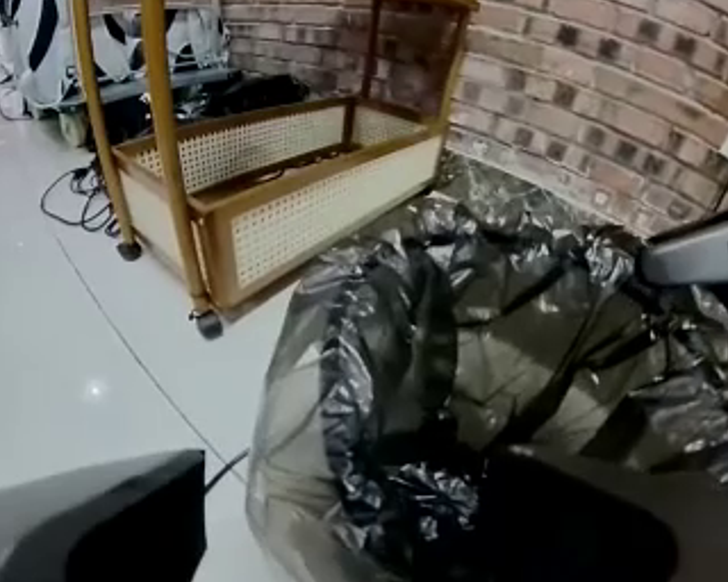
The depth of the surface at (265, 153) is 704 mm.
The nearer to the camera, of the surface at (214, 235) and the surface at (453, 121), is the surface at (214, 235).
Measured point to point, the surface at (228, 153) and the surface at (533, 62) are 665 mm apart.
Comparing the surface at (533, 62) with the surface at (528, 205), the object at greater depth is the surface at (528, 205).
